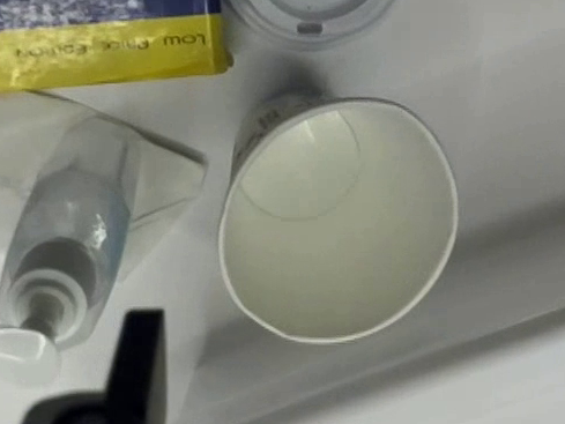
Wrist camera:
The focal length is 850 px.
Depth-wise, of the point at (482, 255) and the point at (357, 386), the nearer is the point at (357, 386).
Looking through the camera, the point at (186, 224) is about 41 centimetres away.
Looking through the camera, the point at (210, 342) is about 43 centimetres away.
